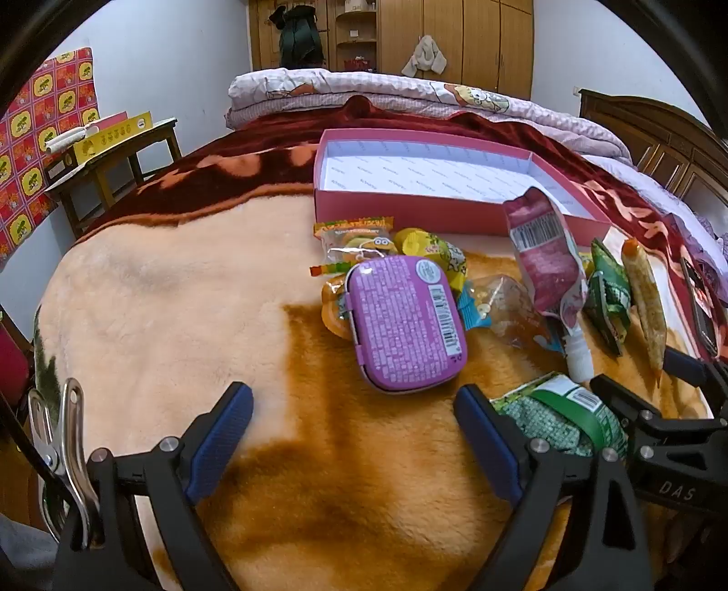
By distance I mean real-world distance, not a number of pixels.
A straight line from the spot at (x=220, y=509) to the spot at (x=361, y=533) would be 5.3 cm long.
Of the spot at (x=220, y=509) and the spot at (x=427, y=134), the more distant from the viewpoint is the spot at (x=427, y=134).
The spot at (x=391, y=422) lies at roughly 10.4 cm from the camera.
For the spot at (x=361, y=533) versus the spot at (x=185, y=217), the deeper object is the spot at (x=185, y=217).
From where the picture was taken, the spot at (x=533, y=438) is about 6.6 cm away.
